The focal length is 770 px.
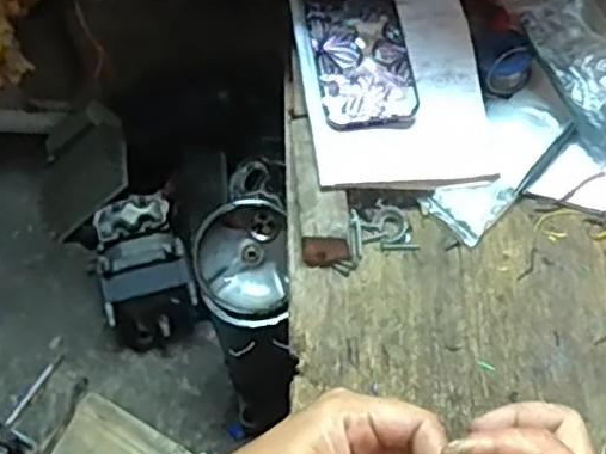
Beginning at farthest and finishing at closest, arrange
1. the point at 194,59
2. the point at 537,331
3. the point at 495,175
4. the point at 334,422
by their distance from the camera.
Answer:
the point at 194,59 → the point at 495,175 → the point at 537,331 → the point at 334,422

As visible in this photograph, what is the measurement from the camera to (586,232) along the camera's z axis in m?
0.63

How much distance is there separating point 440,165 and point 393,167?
0.04 meters

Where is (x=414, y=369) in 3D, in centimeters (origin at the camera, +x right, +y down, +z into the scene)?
(8.6, 10.8, 57.6)

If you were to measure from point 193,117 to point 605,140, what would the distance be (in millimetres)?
520

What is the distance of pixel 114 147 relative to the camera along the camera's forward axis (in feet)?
3.27

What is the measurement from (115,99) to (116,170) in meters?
0.09

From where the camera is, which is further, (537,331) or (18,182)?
(18,182)

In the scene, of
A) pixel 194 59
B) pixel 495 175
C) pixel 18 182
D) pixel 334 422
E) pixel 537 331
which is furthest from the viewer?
pixel 18 182

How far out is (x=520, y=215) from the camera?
643 mm

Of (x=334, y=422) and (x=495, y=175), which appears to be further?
(x=495, y=175)

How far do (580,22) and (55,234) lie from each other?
2.278 ft

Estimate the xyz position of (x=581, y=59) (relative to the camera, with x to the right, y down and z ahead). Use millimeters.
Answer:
(251, -151, 673)

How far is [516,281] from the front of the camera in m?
0.61

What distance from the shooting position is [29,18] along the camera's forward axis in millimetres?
982

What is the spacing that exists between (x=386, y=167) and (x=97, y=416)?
0.36m

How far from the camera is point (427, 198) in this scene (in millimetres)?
647

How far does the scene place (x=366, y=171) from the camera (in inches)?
25.05

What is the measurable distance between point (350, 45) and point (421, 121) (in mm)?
88

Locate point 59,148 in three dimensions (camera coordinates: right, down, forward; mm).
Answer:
(-317, -103, 1067)

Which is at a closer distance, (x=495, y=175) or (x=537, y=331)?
(x=537, y=331)

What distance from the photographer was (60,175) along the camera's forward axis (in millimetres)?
1045

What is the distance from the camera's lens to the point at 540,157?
0.66 meters
